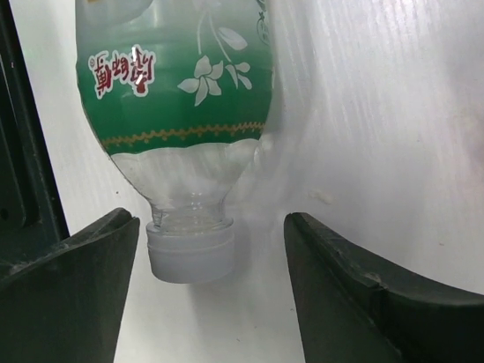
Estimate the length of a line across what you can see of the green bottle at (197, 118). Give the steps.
Physical size: about 5.3 cm
Edge pixels: (91, 122), (266, 117)
Size in the image = sqrt((266 - 91)^2 + (122 - 117)^2) = 175 px
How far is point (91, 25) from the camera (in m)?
0.105
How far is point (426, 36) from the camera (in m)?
0.131
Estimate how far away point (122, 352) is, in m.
0.196
